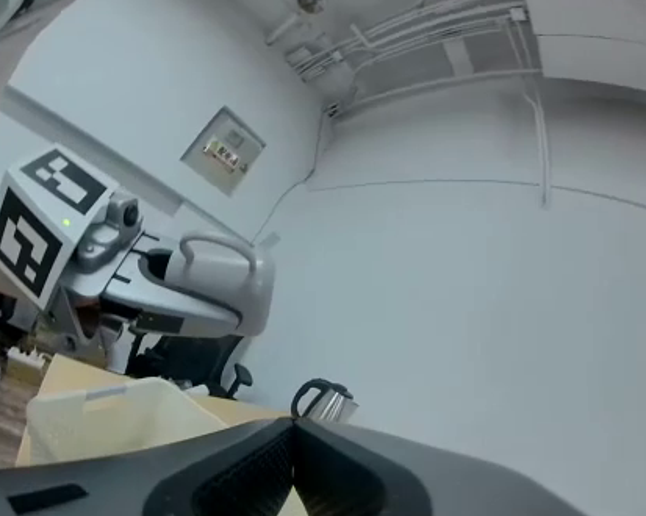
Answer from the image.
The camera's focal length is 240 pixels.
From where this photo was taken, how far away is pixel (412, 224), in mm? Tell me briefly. The camera is 1150 millimeters from pixel (412, 224).
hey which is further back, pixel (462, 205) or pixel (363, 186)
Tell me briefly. Pixel (363, 186) is more distant.
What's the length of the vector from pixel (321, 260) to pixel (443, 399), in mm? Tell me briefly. Somewhere around 937 millimeters.
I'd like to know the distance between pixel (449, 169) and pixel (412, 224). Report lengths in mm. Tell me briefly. Best guess: 379 millimeters.
